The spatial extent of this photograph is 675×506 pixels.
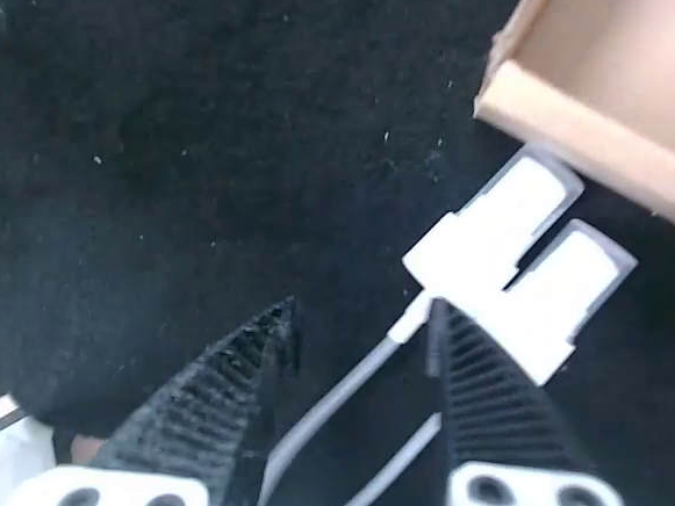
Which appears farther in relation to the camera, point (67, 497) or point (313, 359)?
point (313, 359)

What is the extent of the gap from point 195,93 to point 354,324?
79mm

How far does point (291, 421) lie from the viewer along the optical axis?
0.537 feet

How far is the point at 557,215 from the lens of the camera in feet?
0.427

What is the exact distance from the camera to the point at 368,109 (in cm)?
13.8

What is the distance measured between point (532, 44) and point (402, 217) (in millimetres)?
52

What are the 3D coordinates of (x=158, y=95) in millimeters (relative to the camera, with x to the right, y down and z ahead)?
(-50, -44, 148)

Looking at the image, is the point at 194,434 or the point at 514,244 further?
the point at 514,244

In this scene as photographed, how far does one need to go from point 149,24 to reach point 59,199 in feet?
0.195

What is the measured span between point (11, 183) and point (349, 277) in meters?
0.109

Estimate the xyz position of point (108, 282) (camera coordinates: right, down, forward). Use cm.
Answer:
(-7.1, 0.9, 16.6)

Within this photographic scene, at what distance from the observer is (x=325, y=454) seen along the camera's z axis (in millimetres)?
163

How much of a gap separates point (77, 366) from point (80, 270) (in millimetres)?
33

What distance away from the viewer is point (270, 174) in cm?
14.7

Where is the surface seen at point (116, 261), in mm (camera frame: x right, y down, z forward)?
(-68, 3, 163)

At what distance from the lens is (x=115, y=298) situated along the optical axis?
166 millimetres

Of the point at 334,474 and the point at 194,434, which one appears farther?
the point at 334,474

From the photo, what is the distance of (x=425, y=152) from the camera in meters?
0.137

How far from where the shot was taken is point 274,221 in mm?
150

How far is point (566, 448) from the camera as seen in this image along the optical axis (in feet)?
0.281

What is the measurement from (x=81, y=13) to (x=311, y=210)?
84mm
